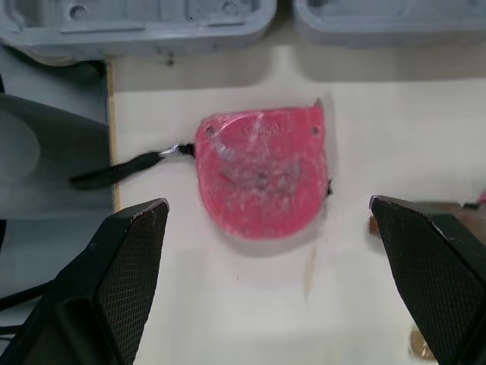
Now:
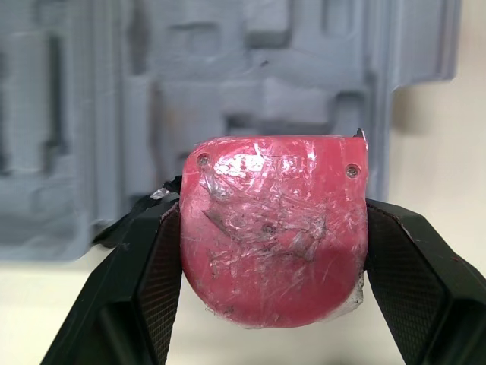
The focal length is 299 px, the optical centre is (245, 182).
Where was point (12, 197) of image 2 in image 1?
out of view
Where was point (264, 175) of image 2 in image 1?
moved
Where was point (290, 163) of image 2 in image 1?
moved
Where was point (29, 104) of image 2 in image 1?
out of view
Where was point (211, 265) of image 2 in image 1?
moved
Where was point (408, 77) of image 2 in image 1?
out of view
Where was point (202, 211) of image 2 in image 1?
moved
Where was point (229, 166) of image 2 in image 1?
moved
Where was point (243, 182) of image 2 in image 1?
moved
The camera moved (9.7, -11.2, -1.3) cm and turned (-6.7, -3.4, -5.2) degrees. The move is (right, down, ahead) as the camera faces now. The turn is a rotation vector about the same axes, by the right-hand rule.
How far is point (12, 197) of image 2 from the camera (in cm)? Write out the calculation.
Same point in image 1: out of view, so can't triangulate
Depth by eye ≈ 13.6 cm
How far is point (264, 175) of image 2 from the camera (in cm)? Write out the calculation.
Same point in image 1: it moved, so can't triangulate
Depth by eye ≈ 8.7 cm
